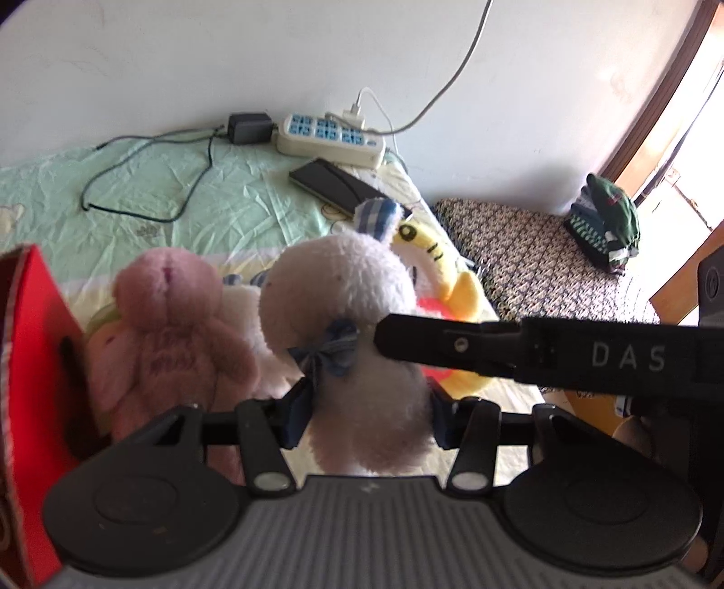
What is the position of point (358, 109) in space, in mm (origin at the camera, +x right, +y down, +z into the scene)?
(-27, -319, 496)

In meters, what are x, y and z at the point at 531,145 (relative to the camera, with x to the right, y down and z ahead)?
(0.425, -0.422, 0.768)

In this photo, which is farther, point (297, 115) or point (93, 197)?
point (297, 115)

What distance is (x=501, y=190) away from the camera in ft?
2.89

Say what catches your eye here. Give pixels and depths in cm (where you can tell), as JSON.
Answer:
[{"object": "dark phone", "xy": [340, 186], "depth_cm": 43.4}, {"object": "power strip", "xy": [331, 138], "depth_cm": 46.8}, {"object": "patterned stool", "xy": [543, 263], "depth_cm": 75.3}, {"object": "white plush rabbit", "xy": [344, 281], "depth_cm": 12.3}, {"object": "open red box", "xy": [32, 340]}, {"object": "pink bear", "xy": [177, 317], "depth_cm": 15.7}]

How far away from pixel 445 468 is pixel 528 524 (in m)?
0.24

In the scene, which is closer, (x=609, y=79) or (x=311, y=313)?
(x=311, y=313)

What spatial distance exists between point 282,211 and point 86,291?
0.809ft

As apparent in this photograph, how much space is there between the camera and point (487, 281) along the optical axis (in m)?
0.64

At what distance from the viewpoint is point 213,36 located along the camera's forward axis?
33.9 centimetres

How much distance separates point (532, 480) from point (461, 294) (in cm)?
21.3

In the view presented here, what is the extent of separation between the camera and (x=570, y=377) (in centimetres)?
6.7

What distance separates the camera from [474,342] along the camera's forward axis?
0.316 feet

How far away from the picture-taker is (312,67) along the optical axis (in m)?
0.45

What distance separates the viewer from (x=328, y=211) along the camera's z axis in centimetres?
41.1

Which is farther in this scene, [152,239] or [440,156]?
[440,156]

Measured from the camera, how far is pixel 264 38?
378 mm

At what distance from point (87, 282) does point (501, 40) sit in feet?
2.58
